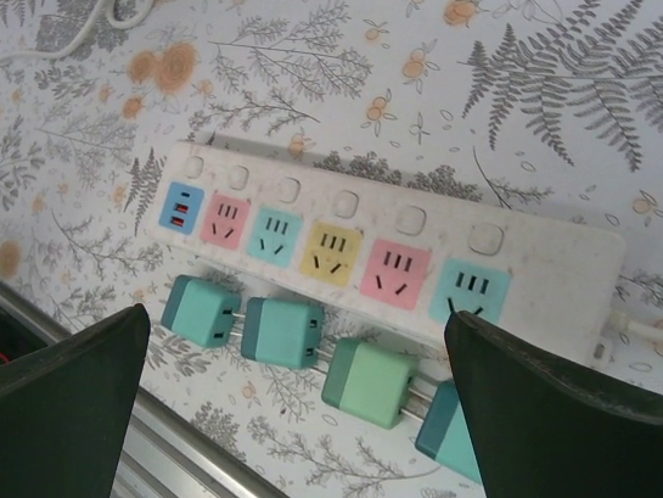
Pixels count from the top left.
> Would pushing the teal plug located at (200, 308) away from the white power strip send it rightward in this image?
no
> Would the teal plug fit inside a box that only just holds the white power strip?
yes
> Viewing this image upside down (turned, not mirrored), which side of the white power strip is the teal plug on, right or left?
right
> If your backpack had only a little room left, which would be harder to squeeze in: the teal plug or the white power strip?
the white power strip
